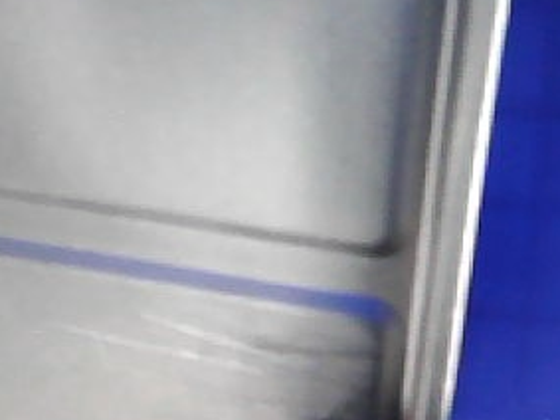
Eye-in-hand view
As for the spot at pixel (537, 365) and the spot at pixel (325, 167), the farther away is the spot at pixel (537, 365).
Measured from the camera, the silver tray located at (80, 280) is 13.7 cm away.
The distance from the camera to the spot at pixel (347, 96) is 12.3 cm.
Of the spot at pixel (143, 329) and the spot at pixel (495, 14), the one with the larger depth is the spot at pixel (143, 329).
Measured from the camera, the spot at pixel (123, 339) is 13.6 cm away.
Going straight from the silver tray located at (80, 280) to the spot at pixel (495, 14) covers 6.6 cm.
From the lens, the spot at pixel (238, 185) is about 12.9 cm away.
